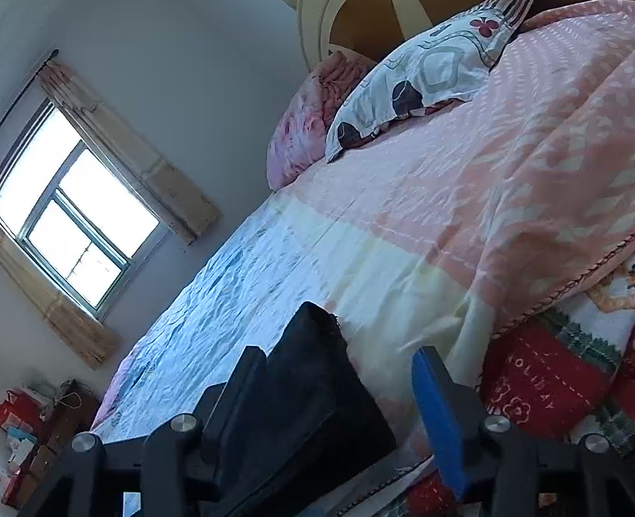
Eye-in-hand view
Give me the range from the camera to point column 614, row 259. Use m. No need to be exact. Estimated at 0.12 m.
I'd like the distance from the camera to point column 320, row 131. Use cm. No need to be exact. 112 cm from the camera.
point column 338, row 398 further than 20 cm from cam no
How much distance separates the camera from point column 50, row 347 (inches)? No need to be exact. Around 89 in.
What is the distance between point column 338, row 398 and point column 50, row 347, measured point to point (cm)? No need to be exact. approx 315 cm
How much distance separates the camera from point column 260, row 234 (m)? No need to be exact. It's about 0.97 m away.
